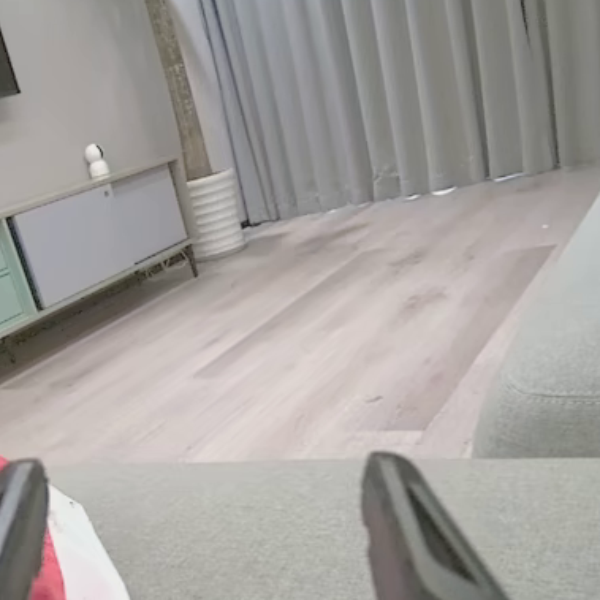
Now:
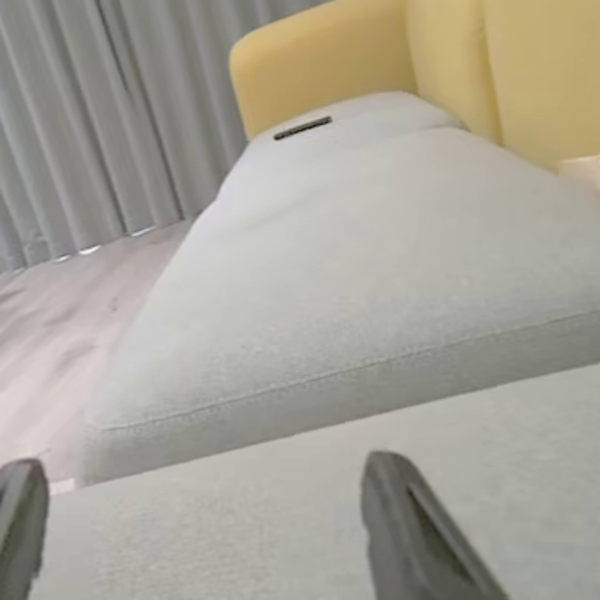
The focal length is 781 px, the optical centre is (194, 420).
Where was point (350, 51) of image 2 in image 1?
out of view
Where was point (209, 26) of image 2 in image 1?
out of view
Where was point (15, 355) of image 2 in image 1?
[356, 291]
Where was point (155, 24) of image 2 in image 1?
out of view
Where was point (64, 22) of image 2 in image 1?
out of view
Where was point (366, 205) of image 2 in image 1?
out of view
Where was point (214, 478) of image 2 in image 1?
out of view
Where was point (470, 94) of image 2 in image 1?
out of view
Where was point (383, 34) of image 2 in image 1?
out of view
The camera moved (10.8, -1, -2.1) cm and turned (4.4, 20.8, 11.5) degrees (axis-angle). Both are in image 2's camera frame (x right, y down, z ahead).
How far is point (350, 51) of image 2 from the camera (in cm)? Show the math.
Same point in image 1: out of view, so can't triangulate
Depth by eye ≈ 260.2 cm
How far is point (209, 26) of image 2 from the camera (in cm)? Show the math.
Same point in image 1: out of view, so can't triangulate
Depth by eye ≈ 345.4 cm
